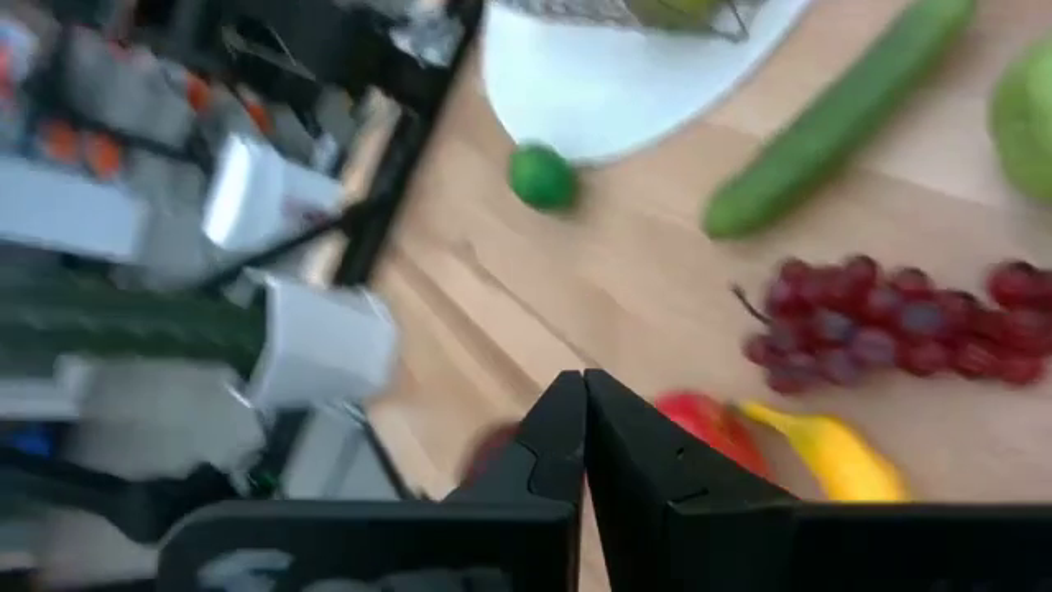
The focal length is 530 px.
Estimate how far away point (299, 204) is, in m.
2.210
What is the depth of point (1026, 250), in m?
0.237
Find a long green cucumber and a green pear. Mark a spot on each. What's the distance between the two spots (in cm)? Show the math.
Long green cucumber: pixel (812, 147), depth ~ 28.1 cm
Green pear: pixel (1021, 106), depth ~ 20.7 cm
Offset in the image plane ~ 4.2 cm
Depth offset = 28.1 - 20.7 = 7.4 cm
Distance = sqrt(offset in the image plane**2 + depth offset**2) = sqrt(4.2**2 + 7.4**2) = 8.5 cm
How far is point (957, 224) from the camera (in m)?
0.256
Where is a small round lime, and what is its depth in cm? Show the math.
Pixel: (543, 178)
Opposite edges: (508, 177), (576, 177)
Apparent size = 576 - 508 = 68 px
Real size ~ 5.4 cm
Distance = focal length * real size / apparent size = 530 * 5.4 / 68 = 42.1 cm
